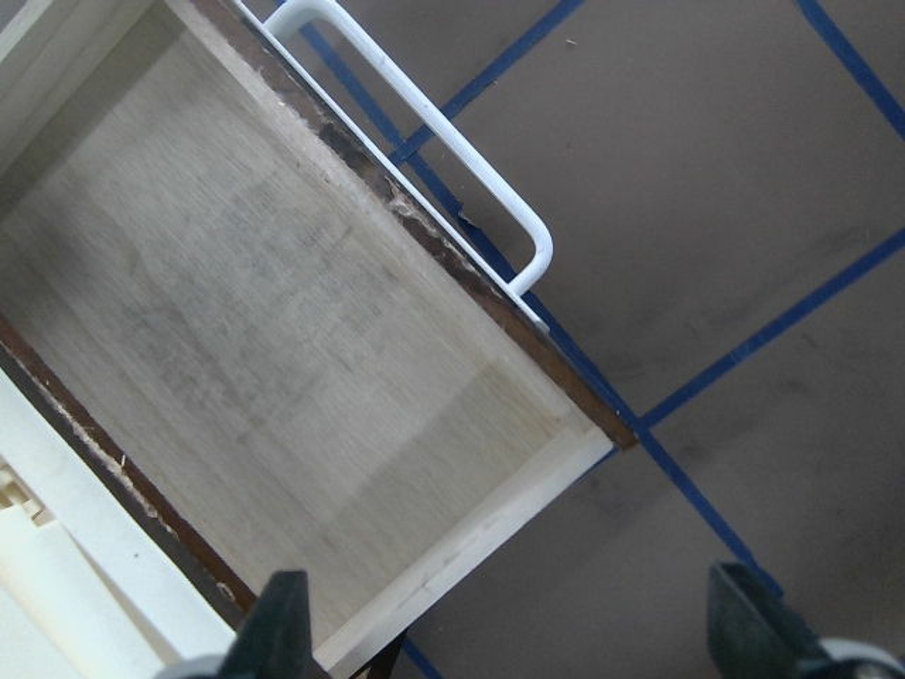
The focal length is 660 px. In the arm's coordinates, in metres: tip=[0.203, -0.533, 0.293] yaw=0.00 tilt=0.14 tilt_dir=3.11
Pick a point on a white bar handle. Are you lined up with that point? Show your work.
White bar handle: pixel (422, 106)
Going straight down, the gripper lands at: (530, 420)
Offset right in the picture ~ -0.044 m
Offset up in the picture ~ 0.149 m
Picture right, in the arm's axes = (cos(yaw), sin(yaw)) = (cos(0.00), sin(0.00)) = (1.000, 0.000)
Picture up, in the arm's axes = (-sin(yaw), cos(yaw)) = (0.000, 1.000)
Move = offset right * picture right + offset up * picture up = -0.044 * (1.000, 0.000) + 0.149 * (0.000, 1.000) = (-0.044, 0.149) m
Target = tip + move = (0.203, -0.533) + (-0.044, 0.149) = (0.159, -0.384) m
Distance to move = sqrt((-0.044)**2 + 0.149**2) = 0.155 m
Lined up (within 0.02 m)? 0.155 >= 0.02, so no
